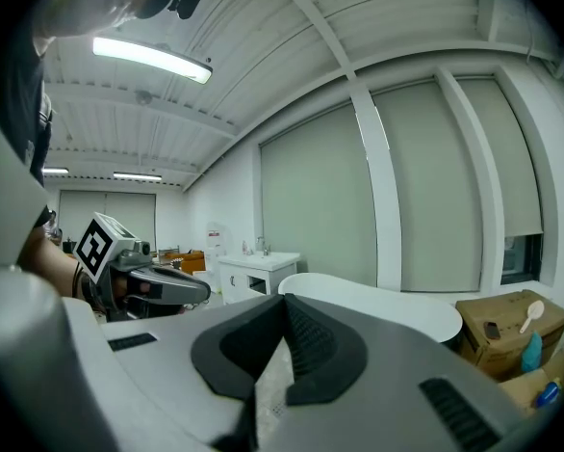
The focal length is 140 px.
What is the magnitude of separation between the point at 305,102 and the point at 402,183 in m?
1.467

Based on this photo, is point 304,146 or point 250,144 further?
point 250,144

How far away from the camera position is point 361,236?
1.304 metres

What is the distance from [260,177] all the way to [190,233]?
11.752 feet

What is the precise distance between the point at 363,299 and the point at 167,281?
1367 mm

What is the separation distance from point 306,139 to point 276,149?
1.710 ft

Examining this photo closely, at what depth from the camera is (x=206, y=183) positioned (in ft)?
11.093

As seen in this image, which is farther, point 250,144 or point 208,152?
point 208,152

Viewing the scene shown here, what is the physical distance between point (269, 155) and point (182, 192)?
4.425 m

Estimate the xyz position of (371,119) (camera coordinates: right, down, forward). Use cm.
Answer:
(84.3, -101.5, 106.1)

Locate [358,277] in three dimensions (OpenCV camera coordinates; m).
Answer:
(0.772, 0.521, 1.319)

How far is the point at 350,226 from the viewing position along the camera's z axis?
4.499 feet

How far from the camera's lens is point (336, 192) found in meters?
1.460

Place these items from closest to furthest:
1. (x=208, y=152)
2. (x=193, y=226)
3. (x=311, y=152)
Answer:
(x=311, y=152) → (x=208, y=152) → (x=193, y=226)

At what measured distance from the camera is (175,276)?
0.197 m

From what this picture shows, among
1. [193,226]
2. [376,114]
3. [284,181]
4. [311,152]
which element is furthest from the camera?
[193,226]

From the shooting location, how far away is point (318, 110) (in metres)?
1.497

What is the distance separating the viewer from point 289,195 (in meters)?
1.877

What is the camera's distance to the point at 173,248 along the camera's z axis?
14.541ft

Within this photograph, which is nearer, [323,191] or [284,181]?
[323,191]

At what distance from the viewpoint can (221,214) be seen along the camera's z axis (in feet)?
9.135

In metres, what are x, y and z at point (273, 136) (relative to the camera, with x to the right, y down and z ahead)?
(-0.134, -1.376, 2.021)

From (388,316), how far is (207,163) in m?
4.033
